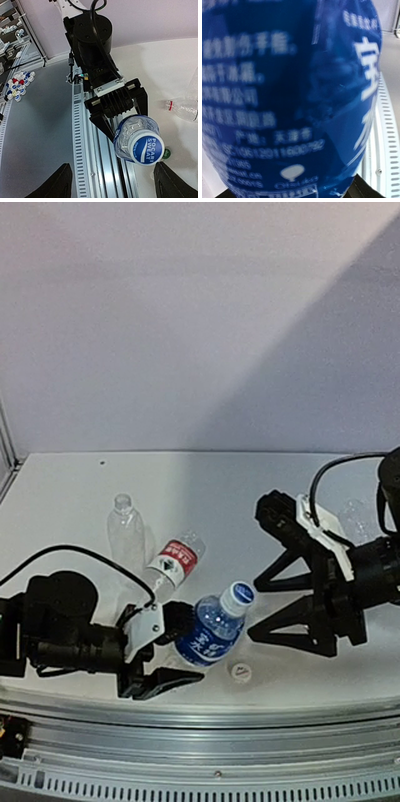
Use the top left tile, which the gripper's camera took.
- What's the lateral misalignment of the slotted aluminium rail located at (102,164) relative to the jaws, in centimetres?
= 2.5 left
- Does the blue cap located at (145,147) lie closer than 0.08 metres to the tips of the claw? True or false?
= true
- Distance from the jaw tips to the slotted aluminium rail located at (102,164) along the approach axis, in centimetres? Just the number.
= 19.9
